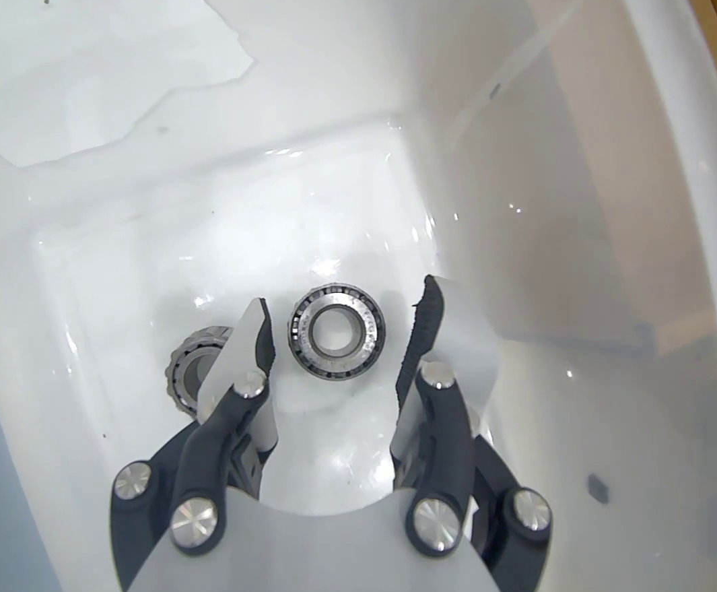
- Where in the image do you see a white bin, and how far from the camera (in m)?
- x=650, y=161, 0.061 m
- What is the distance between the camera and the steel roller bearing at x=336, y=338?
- The estimated depth of the steel roller bearing at x=336, y=338 from the camera is 0.139 m.
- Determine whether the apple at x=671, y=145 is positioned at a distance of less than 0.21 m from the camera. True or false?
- This photo doesn't show any apple.
